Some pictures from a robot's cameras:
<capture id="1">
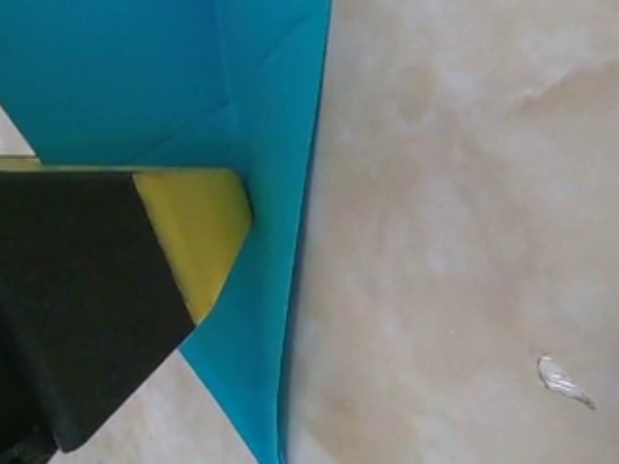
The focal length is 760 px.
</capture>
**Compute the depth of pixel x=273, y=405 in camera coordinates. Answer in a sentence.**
Pixel x=273, y=405 appears at a camera distance of 20.8 cm.

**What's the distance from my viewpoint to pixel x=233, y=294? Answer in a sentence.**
From where the picture was taken, pixel x=233, y=294 is about 20.0 cm away.

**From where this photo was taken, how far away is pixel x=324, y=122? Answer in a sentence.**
Measured from the camera, pixel x=324, y=122 is 16.2 cm away.

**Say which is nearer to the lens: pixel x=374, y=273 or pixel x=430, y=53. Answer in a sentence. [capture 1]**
Comparing pixel x=374, y=273 with pixel x=430, y=53, the nearer to the camera is pixel x=430, y=53.

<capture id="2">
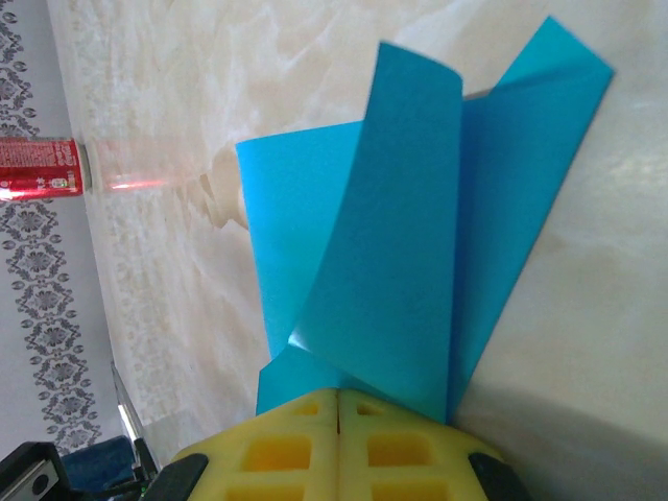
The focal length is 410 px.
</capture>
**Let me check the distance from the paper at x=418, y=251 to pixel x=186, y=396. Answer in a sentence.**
distance from the paper at x=418, y=251 to pixel x=186, y=396 is roughly 23.2 cm

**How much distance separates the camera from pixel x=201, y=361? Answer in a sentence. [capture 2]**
Relative to the camera, pixel x=201, y=361 sits at a depth of 20.9 cm.

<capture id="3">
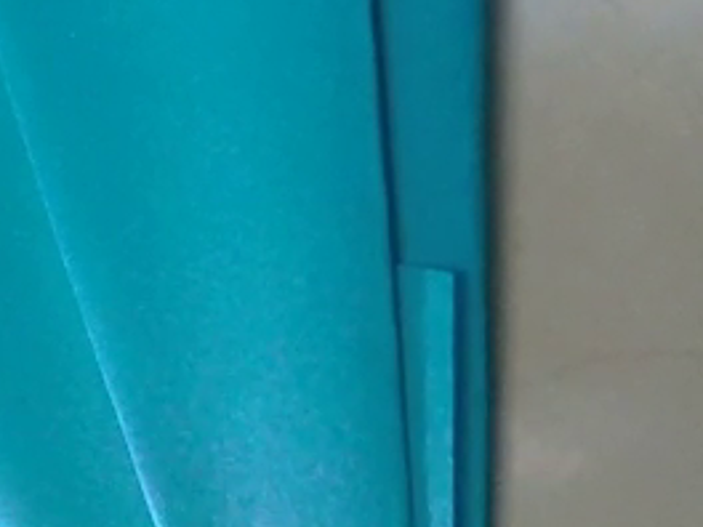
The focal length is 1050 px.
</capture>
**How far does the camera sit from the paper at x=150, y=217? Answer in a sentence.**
Relative to the camera, the paper at x=150, y=217 sits at a depth of 8.2 cm.

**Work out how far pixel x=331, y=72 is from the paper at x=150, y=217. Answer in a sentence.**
From pixel x=331, y=72 to the paper at x=150, y=217 it is 2.2 cm.

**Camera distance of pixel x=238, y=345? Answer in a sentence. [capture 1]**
Pixel x=238, y=345 has a depth from the camera of 20.5 cm.

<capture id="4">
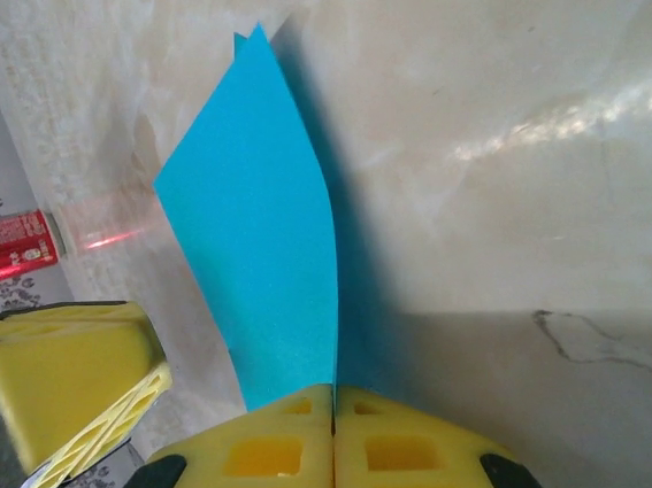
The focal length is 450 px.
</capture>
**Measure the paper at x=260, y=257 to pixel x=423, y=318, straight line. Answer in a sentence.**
Taking depth into account, the paper at x=260, y=257 and pixel x=423, y=318 are 5.1 cm apart.

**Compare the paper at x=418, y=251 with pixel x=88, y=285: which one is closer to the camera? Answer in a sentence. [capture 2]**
Between the paper at x=418, y=251 and pixel x=88, y=285, the one more in the foreground is the paper at x=418, y=251.

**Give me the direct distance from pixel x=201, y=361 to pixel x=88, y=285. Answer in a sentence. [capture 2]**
Going straight from pixel x=201, y=361 to pixel x=88, y=285 covers 52.2 cm.

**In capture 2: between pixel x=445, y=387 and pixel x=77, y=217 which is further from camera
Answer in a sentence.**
Seen from the camera, of pixel x=445, y=387 and pixel x=77, y=217 the further one is pixel x=77, y=217.

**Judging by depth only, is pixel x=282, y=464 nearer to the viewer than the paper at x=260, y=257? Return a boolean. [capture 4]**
true

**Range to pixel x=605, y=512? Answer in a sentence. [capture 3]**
The depth at pixel x=605, y=512 is 6.4 cm.

